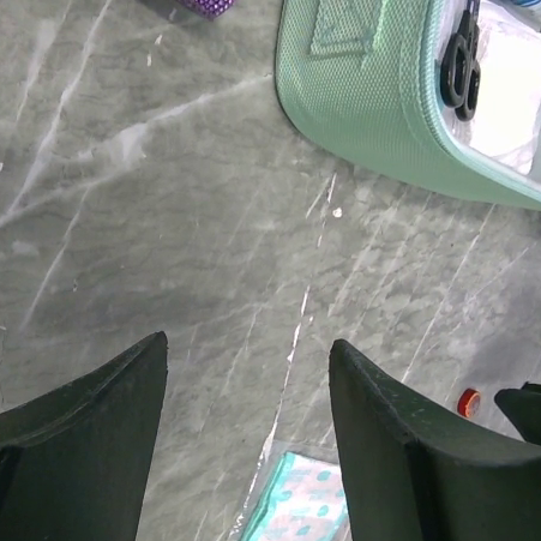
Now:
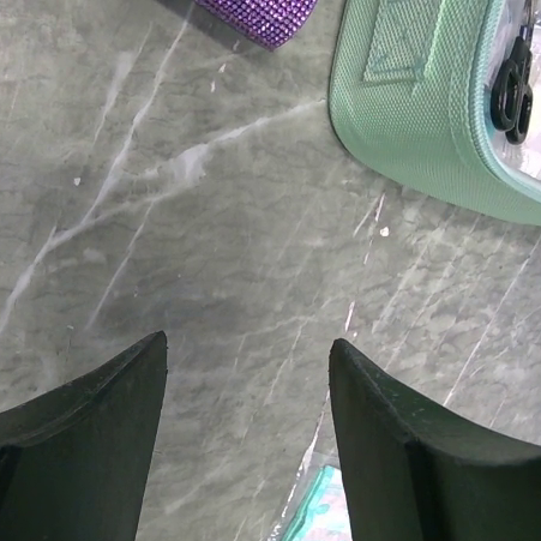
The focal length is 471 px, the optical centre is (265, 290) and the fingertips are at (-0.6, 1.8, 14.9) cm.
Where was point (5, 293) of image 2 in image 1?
out of view
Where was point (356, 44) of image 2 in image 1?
[302, 15]
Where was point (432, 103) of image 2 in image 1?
[382, 77]
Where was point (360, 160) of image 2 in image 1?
[310, 138]
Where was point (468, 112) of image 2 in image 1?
[419, 86]
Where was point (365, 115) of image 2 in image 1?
[313, 91]
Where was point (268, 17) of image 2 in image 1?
out of view
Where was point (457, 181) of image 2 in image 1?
[409, 159]
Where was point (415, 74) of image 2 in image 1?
[363, 46]
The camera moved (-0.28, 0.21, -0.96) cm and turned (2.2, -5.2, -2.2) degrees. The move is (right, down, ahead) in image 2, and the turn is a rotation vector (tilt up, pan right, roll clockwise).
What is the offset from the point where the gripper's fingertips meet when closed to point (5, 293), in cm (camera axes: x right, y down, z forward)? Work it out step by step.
Same point in image 1: out of view, so can't triangulate
Estimated depth ≈ 17.3 cm
Right of the camera ≈ -9.7 cm
Down from the camera ≈ 0.1 cm
Offset = (right, down, depth) - fingertips = (-9.7, 0.1, 17.3) - (-0.6, 1.8, 14.9) = (-9.1, -1.7, 2.4) cm
Would the fingertips close on that exact spot? no
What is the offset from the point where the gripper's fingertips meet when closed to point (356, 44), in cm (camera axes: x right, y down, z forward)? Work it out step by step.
Same point in image 1: (302, 15)
Lens distortion: small
Corrected for the turn = (302, 15) rotated by (-2.2, 5.2, 2.2) degrees = (354, 38)
Parallax in y = 38 - 44 = -6 px, too small to triangulate
Estimated depth ≈ 20.2 cm
Right of the camera = (x - centre x) * depth / focal length = (356 - 265) * 20.2 / 471 = 3.9 cm
Down from the camera = (y - centre y) * depth / focal length = (44 - 290) * 20.2 / 471 = -10.6 cm
Offset = (right, down, depth) - fingertips = (3.9, -10.6, 20.2) - (-0.6, 1.8, 14.9) = (4.5, -12.4, 5.3) cm
Would the fingertips close on that exact spot? no
